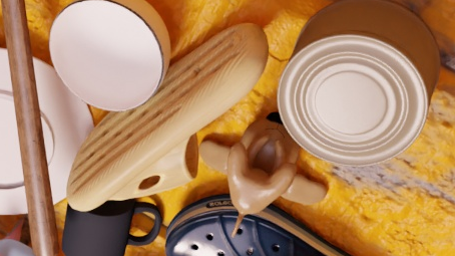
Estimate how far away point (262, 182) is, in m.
0.810
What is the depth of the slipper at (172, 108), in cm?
87.8
